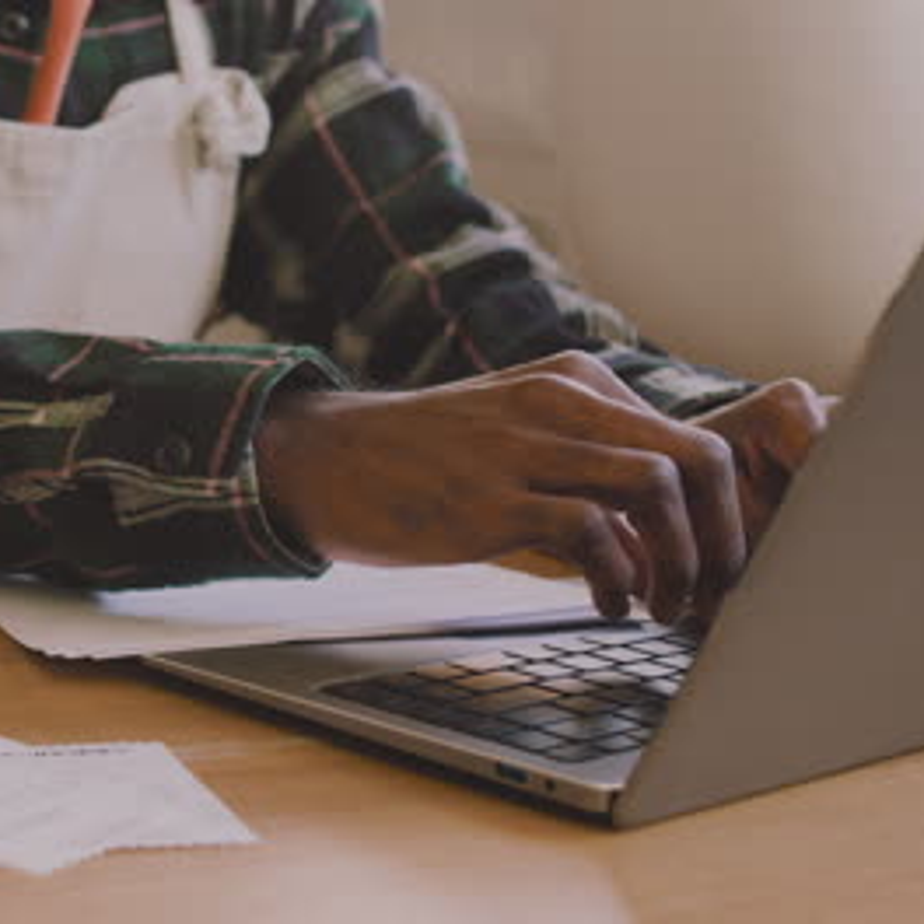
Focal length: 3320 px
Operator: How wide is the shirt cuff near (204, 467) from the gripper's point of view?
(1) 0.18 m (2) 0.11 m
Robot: 2
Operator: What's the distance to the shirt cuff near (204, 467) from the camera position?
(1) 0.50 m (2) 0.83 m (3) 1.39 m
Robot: 3
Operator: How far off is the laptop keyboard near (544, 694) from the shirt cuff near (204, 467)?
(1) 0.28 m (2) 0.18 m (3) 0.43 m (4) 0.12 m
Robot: 2
